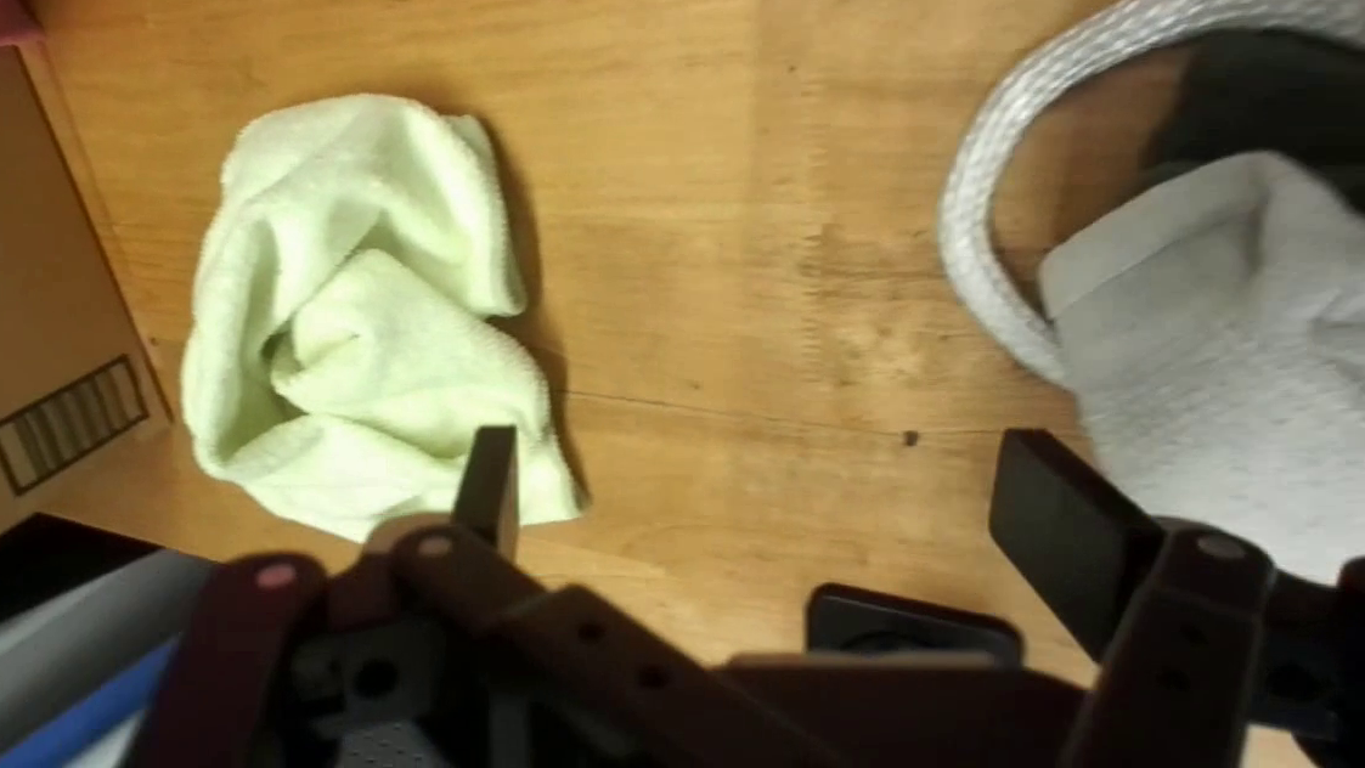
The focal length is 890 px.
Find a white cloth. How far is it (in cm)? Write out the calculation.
Pixel: (351, 368)
Edge pixels: (183, 373), (522, 290)
Apparent span = sqrt((522 - 183)^2 + (373 - 290)^2) = 349 px
Actual span: about 12.1 cm
Depth = focal length * actual span / apparent span = 890 * 12.1 / 349 = 30.9 cm
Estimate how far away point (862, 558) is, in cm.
33.0
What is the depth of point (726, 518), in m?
0.351
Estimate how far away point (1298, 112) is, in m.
0.211
